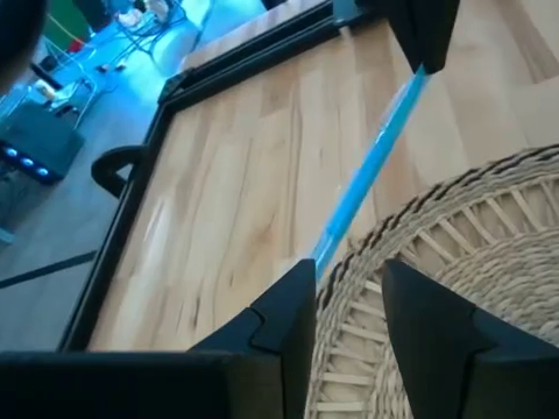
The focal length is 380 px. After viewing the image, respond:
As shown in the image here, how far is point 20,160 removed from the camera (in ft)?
10.288

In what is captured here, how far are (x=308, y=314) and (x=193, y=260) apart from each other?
334 mm

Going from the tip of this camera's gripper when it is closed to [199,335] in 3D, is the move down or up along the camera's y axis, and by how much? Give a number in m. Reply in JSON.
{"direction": "down", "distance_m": 0.091}

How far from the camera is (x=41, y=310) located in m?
2.254

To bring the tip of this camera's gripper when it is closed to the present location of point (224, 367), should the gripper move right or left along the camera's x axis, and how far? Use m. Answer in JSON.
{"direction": "left", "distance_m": 0.026}

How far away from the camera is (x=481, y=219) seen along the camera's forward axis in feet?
0.818

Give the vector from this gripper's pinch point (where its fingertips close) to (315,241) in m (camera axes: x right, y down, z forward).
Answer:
(0.010, 0.008, 0.219)

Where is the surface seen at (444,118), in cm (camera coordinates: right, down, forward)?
(14.6, -8.1, 32.1)

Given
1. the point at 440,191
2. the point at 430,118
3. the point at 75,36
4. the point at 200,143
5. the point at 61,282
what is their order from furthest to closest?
the point at 75,36 → the point at 61,282 → the point at 200,143 → the point at 430,118 → the point at 440,191

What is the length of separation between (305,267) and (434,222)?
0.198 meters

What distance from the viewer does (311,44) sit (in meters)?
0.515

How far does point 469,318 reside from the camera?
2.59 inches

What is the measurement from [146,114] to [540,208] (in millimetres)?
3177

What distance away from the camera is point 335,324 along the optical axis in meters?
0.267

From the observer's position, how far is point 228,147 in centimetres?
48.9

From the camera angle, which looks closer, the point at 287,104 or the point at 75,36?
the point at 287,104

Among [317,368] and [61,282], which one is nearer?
[317,368]

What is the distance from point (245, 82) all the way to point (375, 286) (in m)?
0.409

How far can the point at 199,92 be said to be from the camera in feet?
1.982

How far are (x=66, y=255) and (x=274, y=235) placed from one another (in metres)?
2.497

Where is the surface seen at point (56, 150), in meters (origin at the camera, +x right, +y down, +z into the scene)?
(-1.829, -0.485, 3.294)

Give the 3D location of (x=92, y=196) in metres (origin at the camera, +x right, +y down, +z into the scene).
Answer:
(-1.290, -0.092, 2.753)

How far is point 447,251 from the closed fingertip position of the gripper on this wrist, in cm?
17.2

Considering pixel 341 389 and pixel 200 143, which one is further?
pixel 200 143

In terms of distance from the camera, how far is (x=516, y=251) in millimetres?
223

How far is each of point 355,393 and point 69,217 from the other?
9.709 ft

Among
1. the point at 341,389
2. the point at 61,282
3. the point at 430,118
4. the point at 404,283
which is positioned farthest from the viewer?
the point at 61,282
